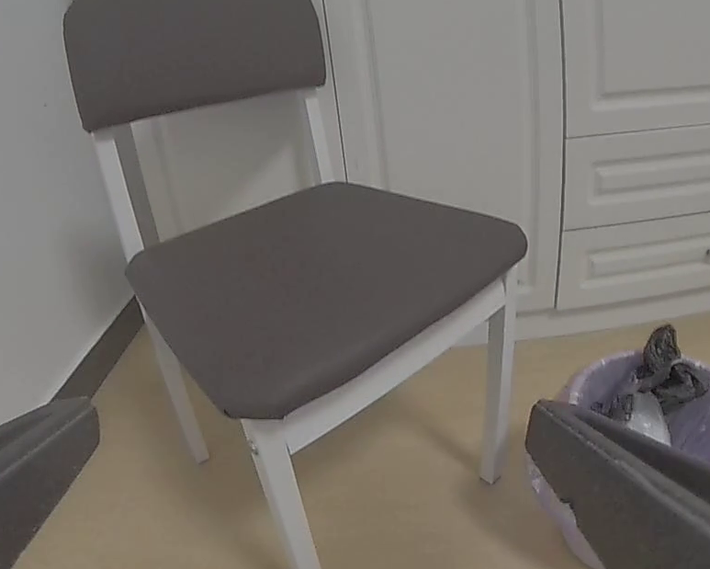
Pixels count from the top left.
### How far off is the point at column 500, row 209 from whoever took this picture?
87.1cm

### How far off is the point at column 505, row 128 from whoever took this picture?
79.0cm

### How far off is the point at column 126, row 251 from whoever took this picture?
60.5cm

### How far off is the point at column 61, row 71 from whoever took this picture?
85.6cm

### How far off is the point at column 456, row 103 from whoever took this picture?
77.0cm

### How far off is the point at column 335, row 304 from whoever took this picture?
44.9cm

